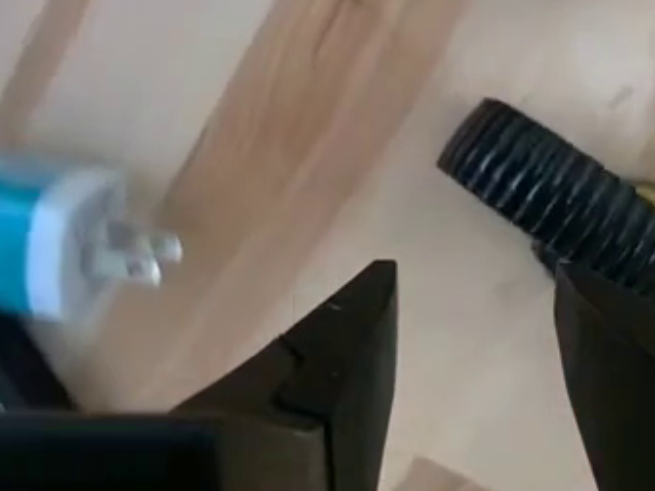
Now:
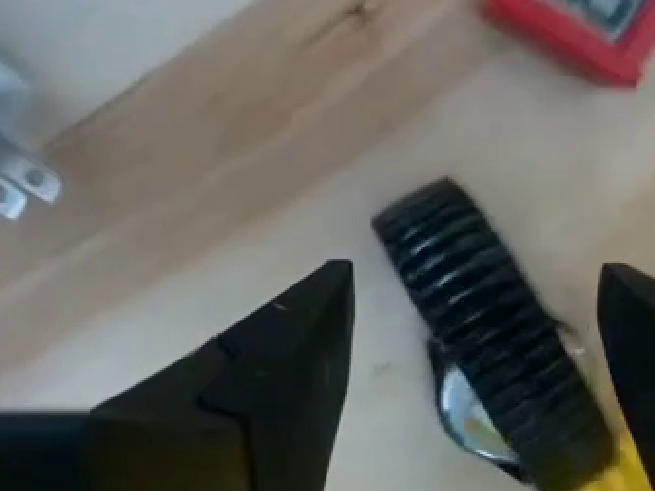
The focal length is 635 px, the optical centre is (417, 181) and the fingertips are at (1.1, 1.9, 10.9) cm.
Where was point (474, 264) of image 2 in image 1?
[535, 158]
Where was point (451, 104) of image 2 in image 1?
[464, 32]
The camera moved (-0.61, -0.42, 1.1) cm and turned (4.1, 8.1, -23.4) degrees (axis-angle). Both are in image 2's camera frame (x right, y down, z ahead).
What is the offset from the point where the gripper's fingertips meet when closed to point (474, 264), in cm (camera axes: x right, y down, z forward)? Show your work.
Match in image 1: (535, 158)
Lens distortion: small
Corrected for the turn = (535, 158) rotated by (-4.1, -8.1, 23.4) degrees = (437, 232)
Shift in x = 437 - 474 = -37 px
Pixels from centre = 437 - 417 = 20 px
Depth = (focal length * move right - pixels from centre * move ahead) / shift = (635 * (-0.61) - 20 * 1.1) / (-37) = (-387.35 - 22) / (-37) = -409.35 / (-37) = 11.1 cm
Right of the camera = (x - centre x) * depth / focal length = (474 - 417) * 11.1 / 635 = 1.0 cm
Down from the camera = (y - centre y) * depth / focal length = (264 - 181) * 11.1 / 635 = 1.5 cm
From the fingertips = (right, down, depth) - fingertips = (1.0, 1.5, 11.1) - (1.1, 1.9, 10.9) = (-0.1, -0.4, 0.2) cm
Between the fingers? yes
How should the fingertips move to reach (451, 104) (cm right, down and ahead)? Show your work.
Match in image 1: (464, 32)
Lens distortion: small
Corrected for the turn = (464, 32) rotated by (-4.1, -8.1, 23.4) degrees = (422, 91)
Shift in x = 422 - 451 = -29 px
Pixels from centre = 422 - 417 = 5 px
Depth = (focal length * move right - pixels from centre * move ahead) / shift = (635 * (-0.61) - 5 * 1.1) / (-29) = (-387.35 - 5.5) / (-29) = -392.85 / (-29) = 13.5 cm
Right of the camera = (x - centre x) * depth / focal length = (451 - 417) * 13.5 / 635 = 0.7 cm
Down from the camera = (y - centre y) * depth / focal length = (104 - 181) * 13.5 / 635 = -1.6 cm
From the fingertips = (right, down, depth) - fingertips = (0.7, -1.6, 13.5) - (1.1, 1.9, 10.9) = (-0.4, -3.5, 2.6) cm
Between the fingers? no
